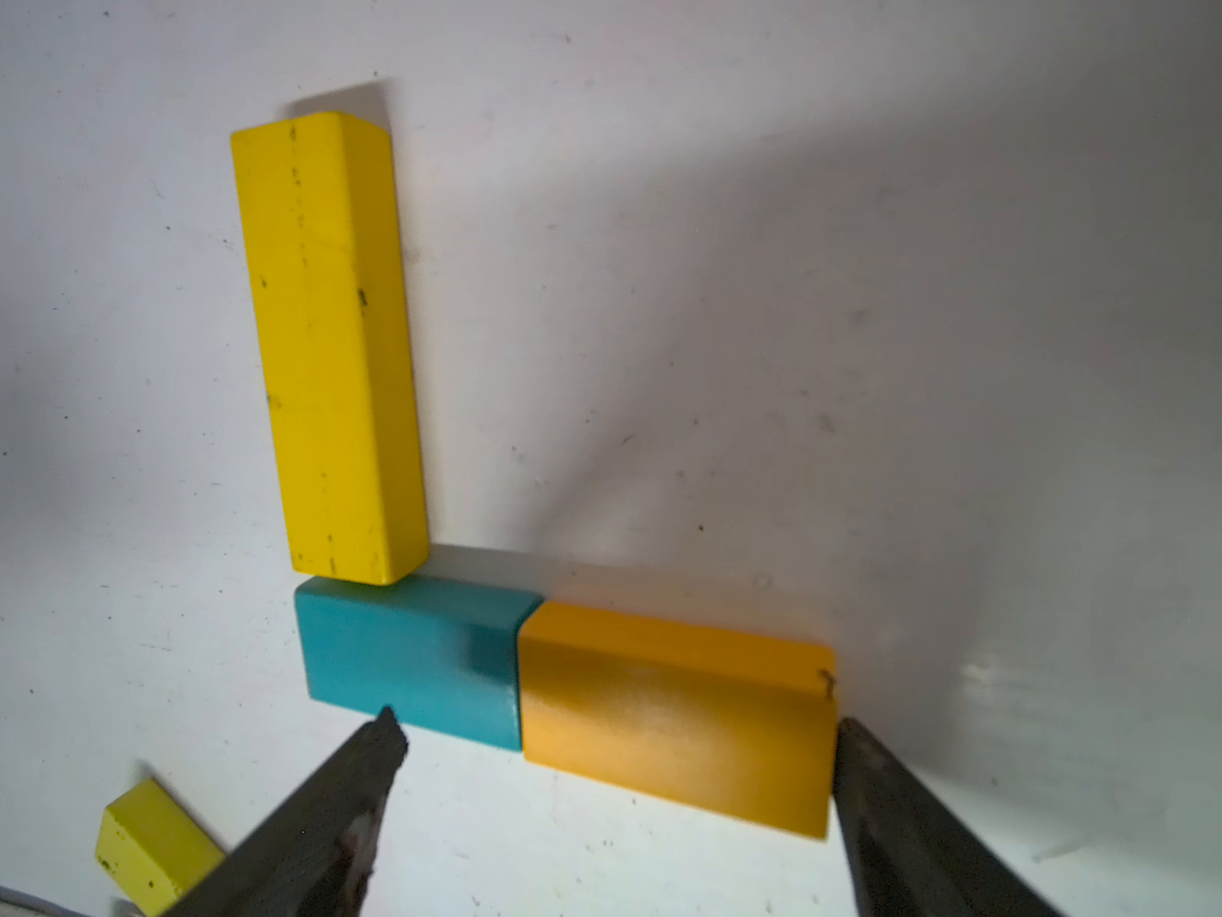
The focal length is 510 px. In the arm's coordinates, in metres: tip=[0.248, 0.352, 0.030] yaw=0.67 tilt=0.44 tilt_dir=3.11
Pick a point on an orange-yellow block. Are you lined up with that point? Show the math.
Orange-yellow block: pixel (677, 714)
Going straight down, the gripper lands at: (613, 726)
Gap right in the image ≈ 0.012 m
Gap up in the image ≈ 0.006 m
Image right, in the arm's axes = (cos(yaw), sin(yaw)) = (cos(0.67), sin(0.67)) = (0.784, 0.621)
Image up, in the arm's axes = (-sin(yaw), cos(yaw)) = (-0.621, 0.784)
Move = gap right × image right + gap up × image up = 0.012 × (0.784, 0.621) + 0.006 × (-0.621, 0.784) = (0.006, 0.012) m
Target = tip + move = (0.248, 0.352) + (0.006, 0.012) = (0.254, 0.364) m
Length of the move = √(0.006² + 0.012²) = 0.013 m
Lined up (within 0.02 m)? 0.013 < 0.02, so yes
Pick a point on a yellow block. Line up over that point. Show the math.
Yellow block: pixel (333, 348)
Going straight down, the gripper lands at: (613, 726)
Gap right in the image ≈ -0.059 m
Gap up in the image ≈ 0.069 m
Image right, in the arm's axes = (cos(yaw), sin(yaw)) = (cos(0.67), sin(0.67)) = (0.784, 0.621)
Image up, in the arm's axes = (-sin(yaw), cos(yaw)) = (-0.621, 0.784)
Move = gap right × image right + gap up × image up = -0.059 × (0.784, 0.621) + 0.069 × (-0.621, 0.784) = (-0.089, 0.017) m
Target = tip + move = (0.248, 0.352) + (-0.089, 0.017) = (0.159, 0.369) m
Length of the move = √((-0.089)² + 0.017²) = 0.091 m
Lined up already (within 0.02 m)? 0.091 ≥ 0.02, so no
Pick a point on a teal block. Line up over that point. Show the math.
Teal block: pixel (416, 659)
Going straight down, the gripper lands at: (613, 726)
Gap right in the image ≈ -0.045 m
Gap up in the image ≈ 0.005 m
Image right, in the arm's axes = (cos(yaw), sin(yaw)) = (cos(0.67), sin(0.67)) = (0.784, 0.621)
Image up, in the arm's axes = (-sin(yaw), cos(yaw)) = (-0.621, 0.784)
Move = gap right × image right + gap up × image up = -0.045 × (0.784, 0.621) + 0.005 × (-0.621, 0.784) = (-0.038, -0.024) m
Target = tip + move = (0.248, 0.352) + (-0.038, -0.024) = (0.210, 0.328) m
Length of the move = √((-0.038)² + (-0.024)²) = 0.045 m
Lined up already (within 0.02 m)? 0.045 ≥ 0.02, so no
